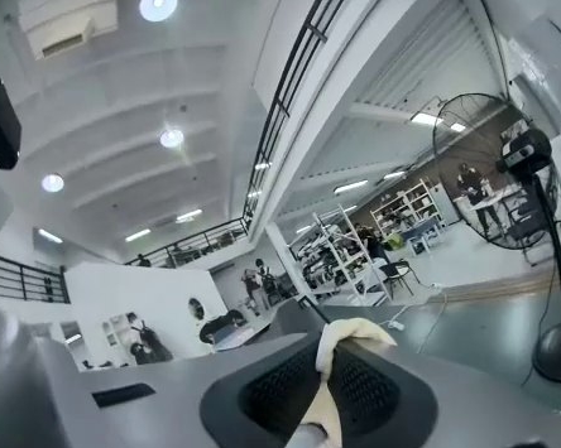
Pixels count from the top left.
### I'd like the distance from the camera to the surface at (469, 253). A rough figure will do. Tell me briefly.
In camera coordinates, the surface at (469, 253) has a depth of 229 centimeters.

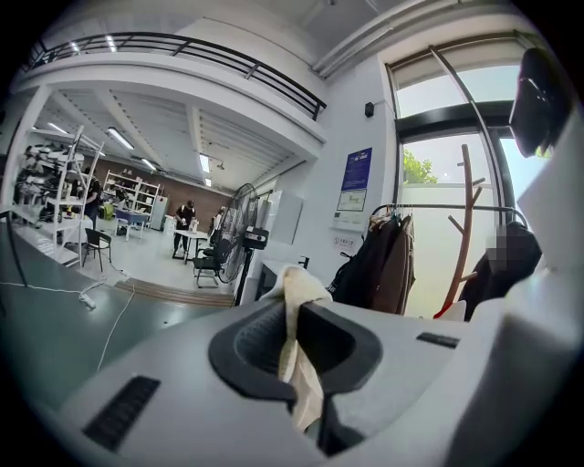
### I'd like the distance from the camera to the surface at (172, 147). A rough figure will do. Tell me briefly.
In camera coordinates, the surface at (172, 147) has a depth of 268 centimeters.

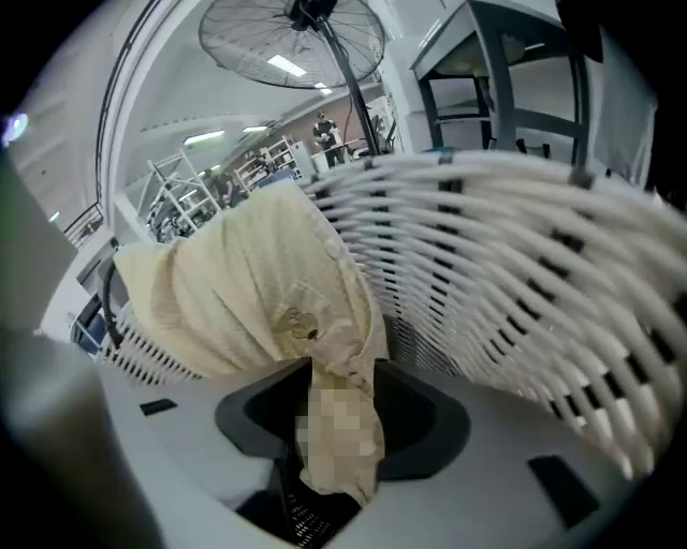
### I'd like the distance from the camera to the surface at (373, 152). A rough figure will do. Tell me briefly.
In camera coordinates, the surface at (373, 152) has a depth of 50 centimeters.

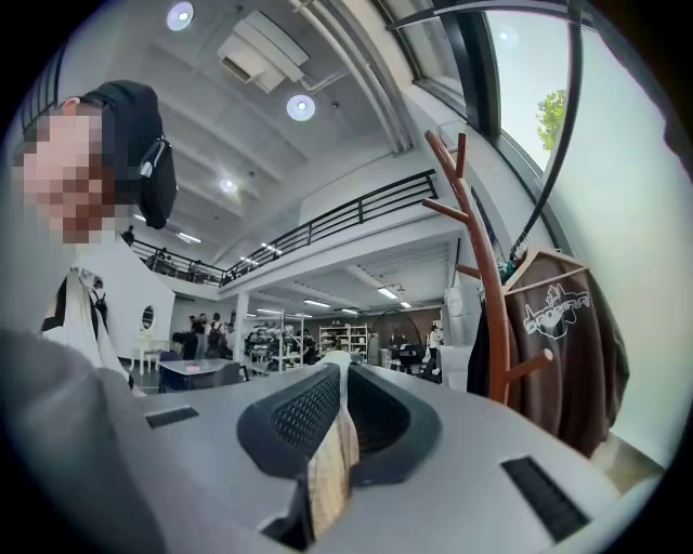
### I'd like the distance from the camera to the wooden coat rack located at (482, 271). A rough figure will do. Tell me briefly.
In camera coordinates, the wooden coat rack located at (482, 271) has a depth of 23 centimeters.

